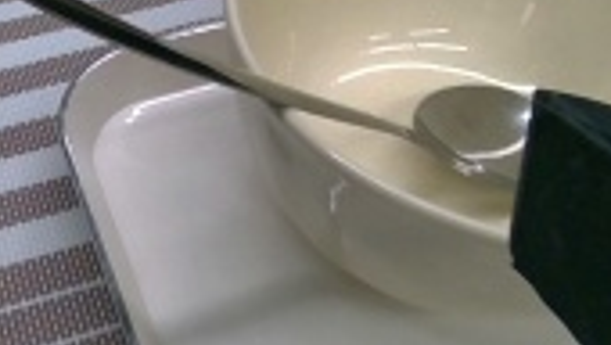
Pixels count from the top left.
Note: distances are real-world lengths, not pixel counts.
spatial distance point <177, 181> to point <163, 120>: 2.2cm
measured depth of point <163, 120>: 22.8cm
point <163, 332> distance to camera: 18.9cm
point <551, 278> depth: 10.1cm
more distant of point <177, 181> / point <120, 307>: Point <177, 181>
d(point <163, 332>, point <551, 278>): 11.1cm
